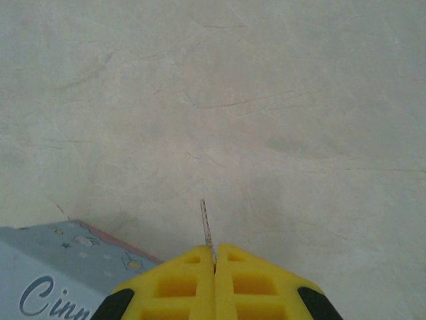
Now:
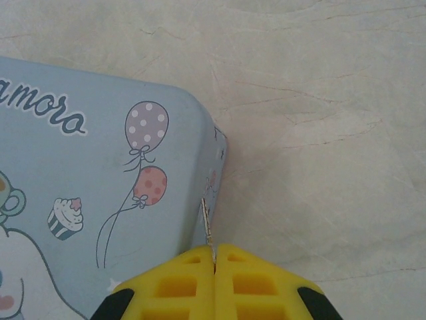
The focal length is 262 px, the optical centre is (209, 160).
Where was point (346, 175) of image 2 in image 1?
[357, 304]
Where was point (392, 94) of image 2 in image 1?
[397, 240]
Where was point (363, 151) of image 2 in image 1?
[372, 285]
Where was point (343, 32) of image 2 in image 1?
[359, 182]
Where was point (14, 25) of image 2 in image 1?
[77, 131]
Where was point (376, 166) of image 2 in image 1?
[383, 300]
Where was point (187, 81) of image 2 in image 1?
[226, 204]
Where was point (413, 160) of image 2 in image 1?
[415, 299]
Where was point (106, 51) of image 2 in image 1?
[157, 166]
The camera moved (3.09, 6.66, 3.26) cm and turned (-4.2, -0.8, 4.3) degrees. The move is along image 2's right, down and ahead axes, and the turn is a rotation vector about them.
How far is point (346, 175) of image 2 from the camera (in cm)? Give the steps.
Match in image 1: (357, 304)
Lens distortion: small
Without the rotation = (357, 304) rotated by (4.2, 0.8, -4.3) degrees = (366, 270)
Parallax in y = 270 − 175 = 95 px
Pixels from centre = 270 − 160 = 110 px
Depth = (focal length × move down − pixels from centre × move ahead) ÷ parallax = (262 × 6.66 − 110 × 3.26) ÷ 95 = (1744.92 − 358.6) ÷ 95 = 1386.32 ÷ 95 = 14.6 cm
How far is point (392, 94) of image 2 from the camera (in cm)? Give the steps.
Match in image 1: (397, 240)
Lens distortion: small
Without the rotation = (397, 240) rotated by (4.2, 0.8, -4.3) degrees = (404, 206)
Parallax in y = 206 − 94 = 112 px
Pixels from centre = 206 − 160 = 46 px
Depth = (focal length × move down − pixels from centre × move ahead) ÷ parallax = (262 × 6.66 − 46 × 3.26) ÷ 112 = (1744.92 − 149.96) ÷ 112 = 1594.96 ÷ 112 = 14.2 cm
